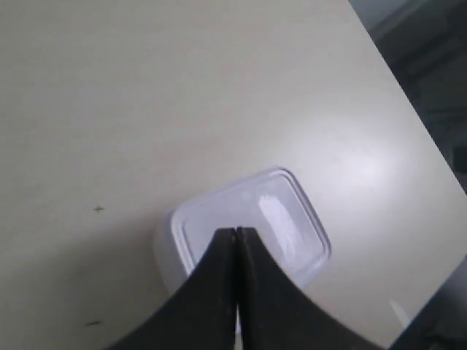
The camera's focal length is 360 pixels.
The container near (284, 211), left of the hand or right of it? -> right
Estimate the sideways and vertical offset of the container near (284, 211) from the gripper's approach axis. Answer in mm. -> 58 millimeters to the right, then 129 millimeters down
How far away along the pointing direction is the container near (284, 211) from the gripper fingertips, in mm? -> 262 millimeters
